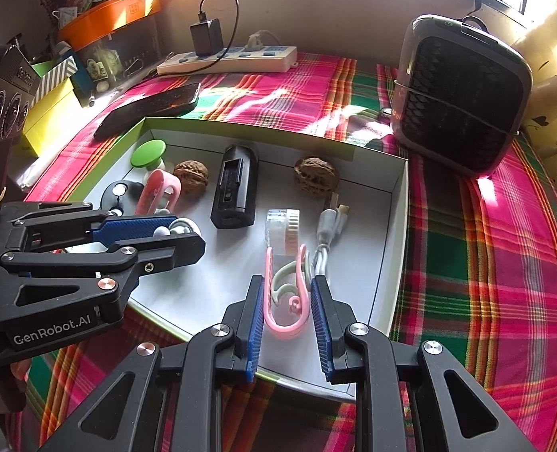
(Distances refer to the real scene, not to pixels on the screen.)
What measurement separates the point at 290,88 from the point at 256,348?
297mm

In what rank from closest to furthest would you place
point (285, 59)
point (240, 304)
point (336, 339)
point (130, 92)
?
point (336, 339)
point (240, 304)
point (285, 59)
point (130, 92)

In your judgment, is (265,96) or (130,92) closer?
(265,96)

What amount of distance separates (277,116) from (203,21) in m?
0.277

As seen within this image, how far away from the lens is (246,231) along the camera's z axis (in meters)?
0.164

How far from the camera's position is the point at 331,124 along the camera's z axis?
22.8 cm

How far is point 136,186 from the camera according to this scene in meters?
0.180

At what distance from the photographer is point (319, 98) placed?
26.3cm

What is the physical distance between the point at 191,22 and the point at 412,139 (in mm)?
571

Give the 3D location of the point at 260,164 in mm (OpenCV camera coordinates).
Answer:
(-15, -50, 197)

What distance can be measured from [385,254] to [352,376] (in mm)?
94

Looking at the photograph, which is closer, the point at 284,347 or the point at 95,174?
the point at 284,347

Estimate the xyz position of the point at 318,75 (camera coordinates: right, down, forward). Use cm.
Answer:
(5.7, -22.2, 31.0)

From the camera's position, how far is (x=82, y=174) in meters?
0.230

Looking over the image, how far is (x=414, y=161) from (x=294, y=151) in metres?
0.113

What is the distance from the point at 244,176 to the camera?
6.43 inches

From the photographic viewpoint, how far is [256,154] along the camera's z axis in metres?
0.194

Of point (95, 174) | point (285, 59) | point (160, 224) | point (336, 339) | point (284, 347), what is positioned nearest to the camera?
point (336, 339)

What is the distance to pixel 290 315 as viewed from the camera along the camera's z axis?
119 mm

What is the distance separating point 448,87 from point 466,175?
0.288 ft

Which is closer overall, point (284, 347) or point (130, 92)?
point (284, 347)

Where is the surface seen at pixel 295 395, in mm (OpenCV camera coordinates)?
(8, 89, 108)

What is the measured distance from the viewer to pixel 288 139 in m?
0.172
